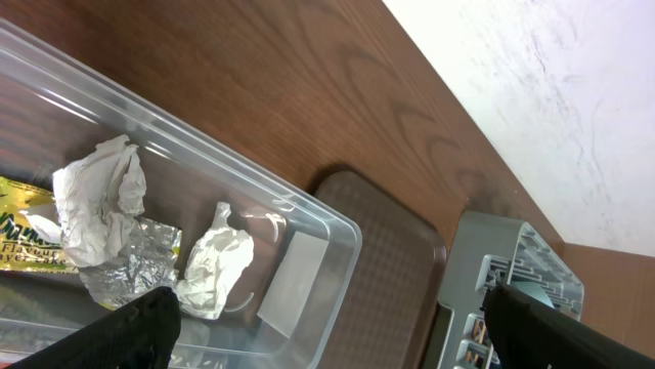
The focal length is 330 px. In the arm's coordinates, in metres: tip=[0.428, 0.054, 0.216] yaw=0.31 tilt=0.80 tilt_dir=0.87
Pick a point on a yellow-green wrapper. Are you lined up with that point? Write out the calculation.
Yellow-green wrapper: at (28, 254)
Where the gripper would land if lowered straight down: (146, 214)
Offset right in the image ≈ -0.069 m
Offset up in the image ≈ -0.021 m
Image right, in the arm's axes = (cos(yaw), sin(yaw)) = (cos(0.31), sin(0.31)) = (0.952, 0.305)
Image up, in the arm's axes = (-sin(yaw), cos(yaw)) = (-0.305, 0.952)
Move = offset right · image right + offset up · image up = -0.069 · (0.952, 0.305) + (-0.021) · (-0.305, 0.952) = (-0.059, -0.041) m
Target = tip + move = (0.428, 0.054) + (-0.059, -0.041) = (0.369, 0.013) m
Length of the move = √((-0.059)² + (-0.041)²) = 0.072 m
Lined up (within 0.02 m)? 0.072 ≥ 0.02, so no
